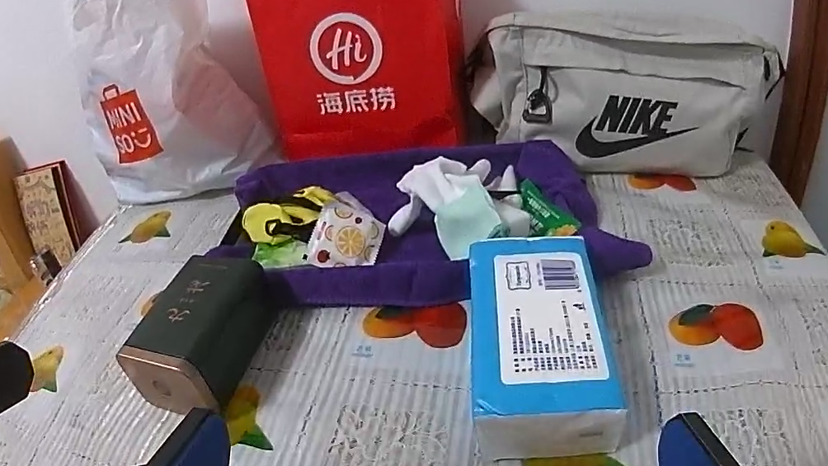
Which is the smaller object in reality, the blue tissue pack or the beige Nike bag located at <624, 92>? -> blue tissue pack
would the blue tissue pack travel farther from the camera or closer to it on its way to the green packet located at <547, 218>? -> farther
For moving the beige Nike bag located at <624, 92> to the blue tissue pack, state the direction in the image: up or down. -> down
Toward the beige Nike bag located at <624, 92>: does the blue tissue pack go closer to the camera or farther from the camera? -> farther
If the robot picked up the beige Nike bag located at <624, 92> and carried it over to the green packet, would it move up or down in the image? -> down
